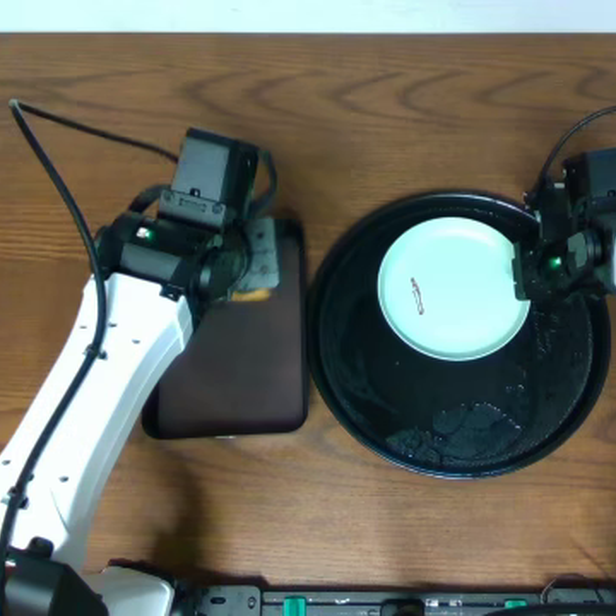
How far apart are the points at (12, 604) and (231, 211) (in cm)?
31.2
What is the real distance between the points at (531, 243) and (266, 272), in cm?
31.5
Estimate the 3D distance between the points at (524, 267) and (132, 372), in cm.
49.8
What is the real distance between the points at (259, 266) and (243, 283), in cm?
2.1
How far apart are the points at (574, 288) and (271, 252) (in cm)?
33.5
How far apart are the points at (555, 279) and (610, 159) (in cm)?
14.5
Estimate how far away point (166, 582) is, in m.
0.684
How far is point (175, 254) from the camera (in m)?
0.518
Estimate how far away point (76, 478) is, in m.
0.432
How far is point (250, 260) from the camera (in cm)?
69.6
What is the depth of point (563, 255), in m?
0.806
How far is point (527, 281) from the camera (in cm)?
84.6
